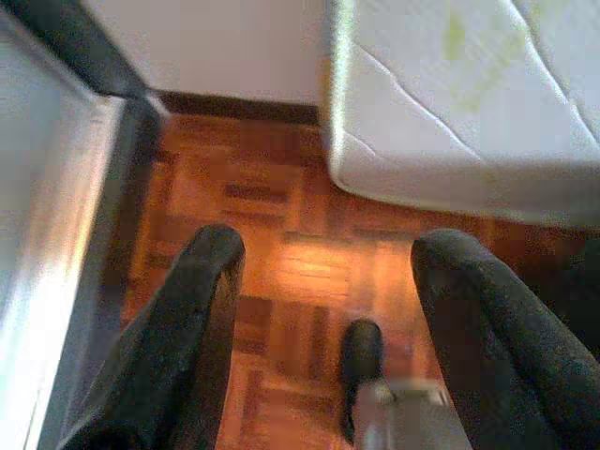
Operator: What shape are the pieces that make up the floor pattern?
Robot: Rectangular strips
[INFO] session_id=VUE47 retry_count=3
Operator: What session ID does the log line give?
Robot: VUE47
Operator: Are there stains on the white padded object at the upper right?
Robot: Yes, yellowish ones
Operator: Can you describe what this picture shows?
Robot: Two dark gripper fingers reach over a reddish-brown wooden floor, with a stained white mattress at the upper right and a grey-framed panel on the left.
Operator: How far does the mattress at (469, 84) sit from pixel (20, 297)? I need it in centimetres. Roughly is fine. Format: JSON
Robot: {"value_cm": 61}
